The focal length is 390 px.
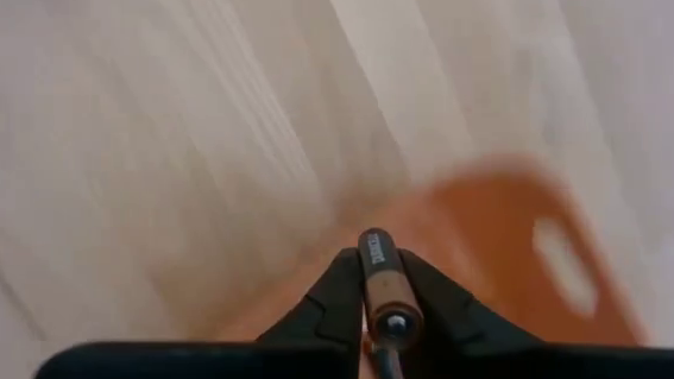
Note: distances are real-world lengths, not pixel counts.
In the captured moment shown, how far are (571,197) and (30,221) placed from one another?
0.283 m

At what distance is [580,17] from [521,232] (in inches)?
5.49

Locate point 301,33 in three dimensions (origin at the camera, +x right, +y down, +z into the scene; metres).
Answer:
(-0.017, -0.075, 0.187)

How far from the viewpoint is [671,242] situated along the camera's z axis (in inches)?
10.36

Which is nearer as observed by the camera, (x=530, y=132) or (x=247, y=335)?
(x=247, y=335)

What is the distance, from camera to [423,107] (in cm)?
20.6

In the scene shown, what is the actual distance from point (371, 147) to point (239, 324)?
108 millimetres

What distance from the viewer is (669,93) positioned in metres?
0.260

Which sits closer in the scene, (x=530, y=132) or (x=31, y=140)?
(x=31, y=140)

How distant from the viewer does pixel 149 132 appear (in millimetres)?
168

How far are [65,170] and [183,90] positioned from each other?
0.058 meters

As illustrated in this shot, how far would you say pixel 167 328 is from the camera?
17.2 centimetres

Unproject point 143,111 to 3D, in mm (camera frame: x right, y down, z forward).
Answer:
(-84, -34, 168)

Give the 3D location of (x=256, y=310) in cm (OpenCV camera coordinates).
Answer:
(-3.9, 5.8, 18.3)

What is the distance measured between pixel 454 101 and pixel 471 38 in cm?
3.7

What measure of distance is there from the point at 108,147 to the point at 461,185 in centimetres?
17.4

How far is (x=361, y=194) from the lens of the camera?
0.197 meters

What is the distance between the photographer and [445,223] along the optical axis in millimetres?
209

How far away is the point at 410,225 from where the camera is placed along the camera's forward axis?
0.671ft

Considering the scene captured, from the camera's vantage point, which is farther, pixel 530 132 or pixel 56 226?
pixel 530 132

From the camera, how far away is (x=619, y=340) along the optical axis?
0.816ft
